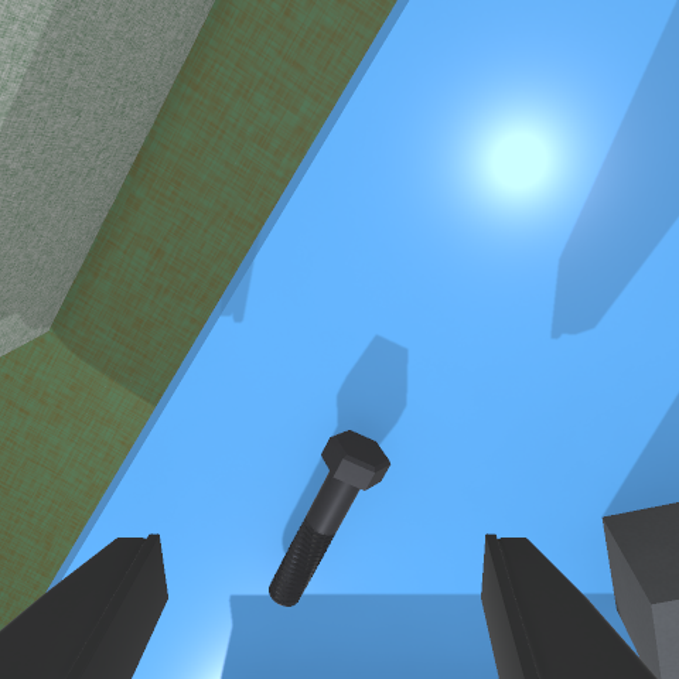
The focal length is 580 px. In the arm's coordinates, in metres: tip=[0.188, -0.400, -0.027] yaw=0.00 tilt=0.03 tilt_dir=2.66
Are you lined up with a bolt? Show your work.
Bolt: pixel (328, 509)
Going straight down, the gripper lands at: (332, 516)
Gap right in the image ≈ 0.000 m
Gap up in the image ≈ 0.002 m
Image right, in the arm's axes = (cos(yaw), sin(yaw)) = (cos(0.00), sin(0.00)) = (1.000, 0.000)
Image up, in the arm's axes = (-sin(yaw), cos(yaw)) = (0.000, 1.000)
Move = gap right · image right + gap up · image up = 0.000 · (1.000, 0.000) + 0.002 · (0.000, 1.000) = (0.000, 0.002) m
New position = tip + move = (0.188, -0.400) + (0.000, 0.002) = (0.188, -0.398) m
Length of the move = √(0.000² + 0.002²) = 0.002 m
Lined up (within 0.02 m)? 0.002 < 0.02, so yes
